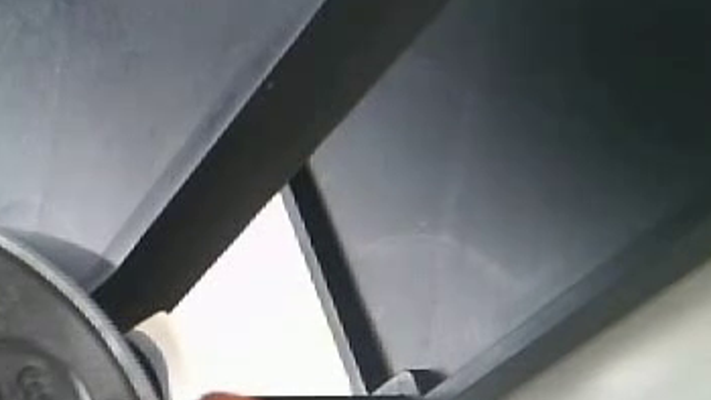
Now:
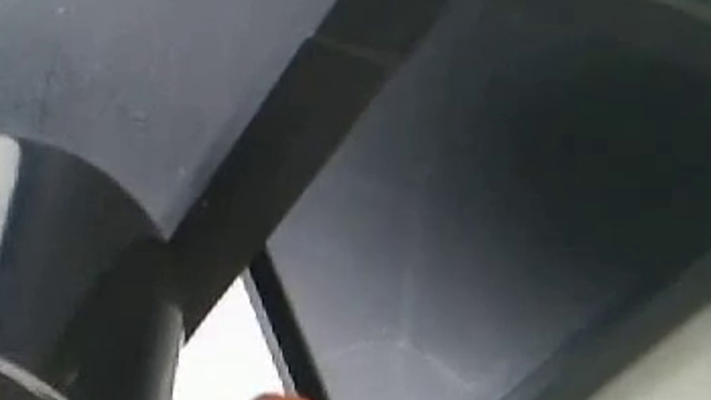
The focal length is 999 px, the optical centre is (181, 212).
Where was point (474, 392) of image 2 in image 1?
[522, 291]
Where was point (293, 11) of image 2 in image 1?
out of view
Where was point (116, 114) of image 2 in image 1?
out of view
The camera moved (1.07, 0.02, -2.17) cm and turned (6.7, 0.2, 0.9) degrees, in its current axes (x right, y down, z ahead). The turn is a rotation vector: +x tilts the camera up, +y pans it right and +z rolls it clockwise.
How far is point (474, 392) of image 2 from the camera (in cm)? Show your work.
In image 1: (522, 291)
Lens distortion: small
With the camera's turn undone = (522, 291) rotated by (-6.7, -0.2, -0.9) degrees = (526, 405)
Shift in x = 526 - 474 = 52 px
Pixels from centre = 526 - 181 = 345 px
Depth = (focal length * move right - pixels from centre * move ahead) / shift = (999 * 1.07 - 345 * (-2.17)) / 52 = (1068.93 - (-748.65)) / 52 = 1817.58 / 52 = 35.0 cm
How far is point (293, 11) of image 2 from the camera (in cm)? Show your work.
In image 1: out of view, so can't triangulate
Depth: about 19.3 cm
